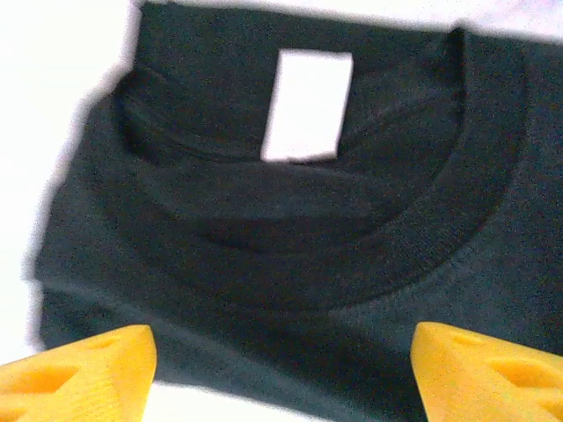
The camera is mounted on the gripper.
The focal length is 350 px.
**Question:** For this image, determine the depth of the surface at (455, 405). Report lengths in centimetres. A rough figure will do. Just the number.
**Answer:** 7

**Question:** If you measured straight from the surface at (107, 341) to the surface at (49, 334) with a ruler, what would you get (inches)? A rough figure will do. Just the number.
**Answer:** 4

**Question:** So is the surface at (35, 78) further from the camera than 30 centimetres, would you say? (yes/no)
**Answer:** No

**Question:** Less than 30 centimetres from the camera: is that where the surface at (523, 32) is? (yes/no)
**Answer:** Yes

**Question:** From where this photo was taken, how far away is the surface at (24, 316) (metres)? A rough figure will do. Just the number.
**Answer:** 0.24

